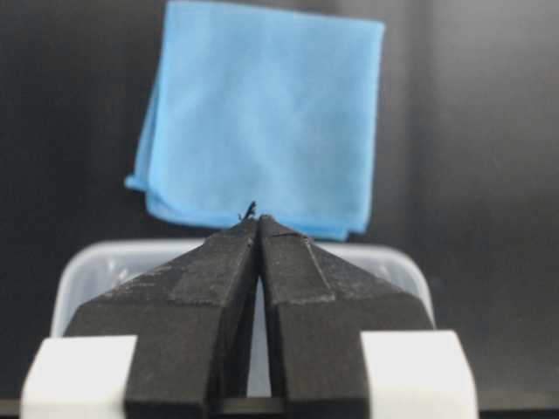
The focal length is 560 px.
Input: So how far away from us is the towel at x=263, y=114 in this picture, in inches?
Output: I'd say 14.1 inches.
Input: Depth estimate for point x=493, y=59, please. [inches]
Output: I'd say 15.4 inches.
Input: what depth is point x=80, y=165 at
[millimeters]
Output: Somewhere near 357 millimeters.
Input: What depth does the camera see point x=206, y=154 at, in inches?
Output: It's 13.9 inches away.
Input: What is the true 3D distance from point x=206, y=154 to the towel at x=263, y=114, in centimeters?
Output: Approximately 4.5 centimeters.
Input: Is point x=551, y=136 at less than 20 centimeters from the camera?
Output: No.
